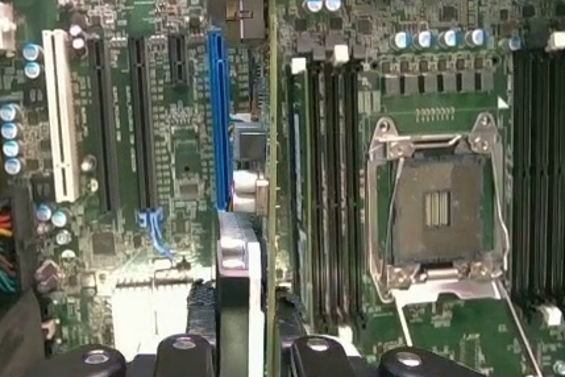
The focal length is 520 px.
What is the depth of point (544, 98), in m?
0.280
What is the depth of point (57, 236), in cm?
27.4
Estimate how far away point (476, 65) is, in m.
0.277
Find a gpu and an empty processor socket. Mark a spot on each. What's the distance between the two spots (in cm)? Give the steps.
Gpu: at (240, 276), depth: about 13.1 cm
Empty processor socket: at (437, 204), depth: about 28.4 cm
Offset in the image plane: about 11.6 cm
Depth offset = 28.4 - 13.1 = 15.3 cm
Distance = sqrt(offset in the image plane^2 + depth offset^2) = sqrt(11.6^2 + 15.3^2) = 19.2 cm
